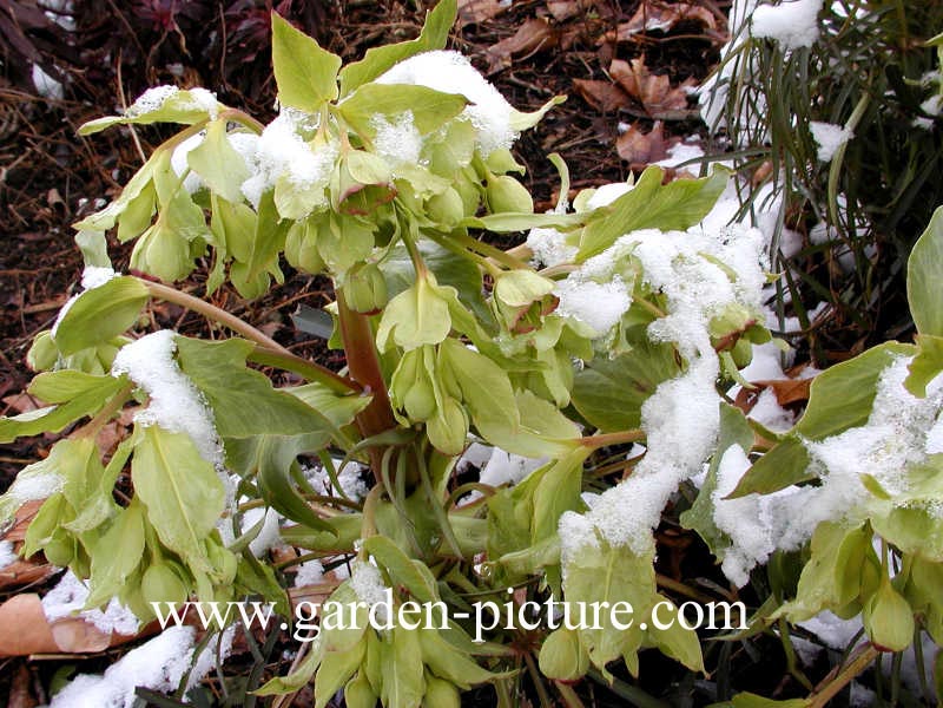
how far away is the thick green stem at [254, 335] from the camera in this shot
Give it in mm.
659 mm.
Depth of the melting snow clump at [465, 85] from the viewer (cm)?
57.0 cm.
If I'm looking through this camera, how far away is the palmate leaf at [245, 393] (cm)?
55.9 cm.
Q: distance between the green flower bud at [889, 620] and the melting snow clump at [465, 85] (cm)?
26.5 cm.
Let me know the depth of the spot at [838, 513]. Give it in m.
0.523 m.
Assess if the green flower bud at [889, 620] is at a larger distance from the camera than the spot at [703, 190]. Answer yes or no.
No.
